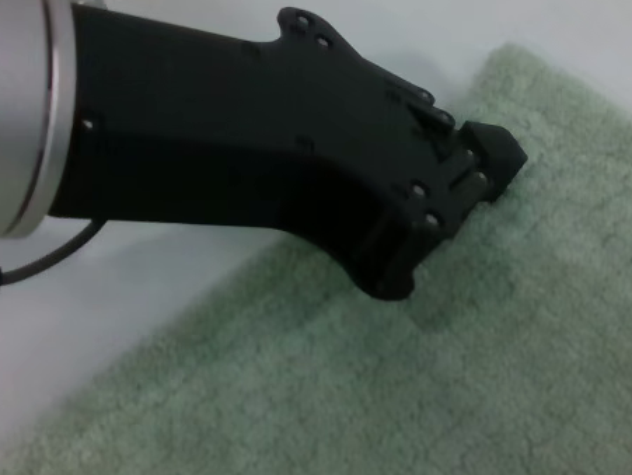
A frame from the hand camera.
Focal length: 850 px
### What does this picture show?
A black robot gripper is reaching down over a pale green, fuzzy cloth on a white surface.

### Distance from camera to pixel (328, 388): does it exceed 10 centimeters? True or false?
true

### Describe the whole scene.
A black robotic gripper with a silver section behind it extends in from the left, with a dark cable beneath it. Its tip is over a soft, pale green cloth with a textured surface. The cloth lies on a plain white surface, with one of its corners visible toward the upper right.

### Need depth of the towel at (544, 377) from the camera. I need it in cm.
22 centimeters

